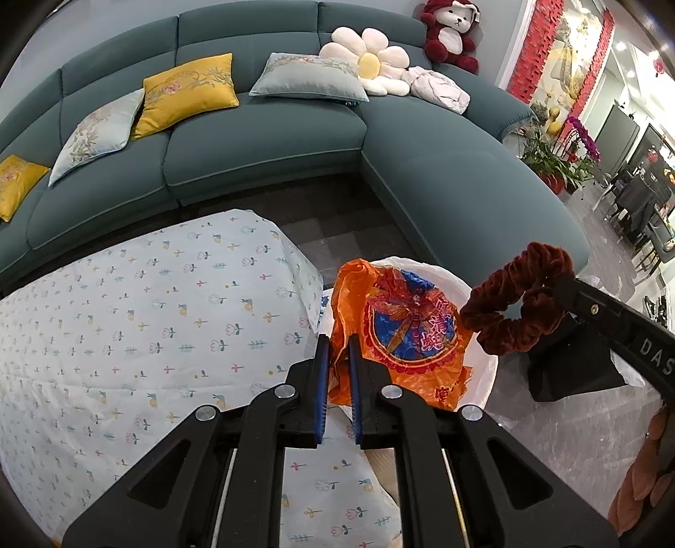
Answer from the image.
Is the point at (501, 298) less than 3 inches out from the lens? No
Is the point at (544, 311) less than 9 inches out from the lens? Yes
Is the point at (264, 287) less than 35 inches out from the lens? Yes
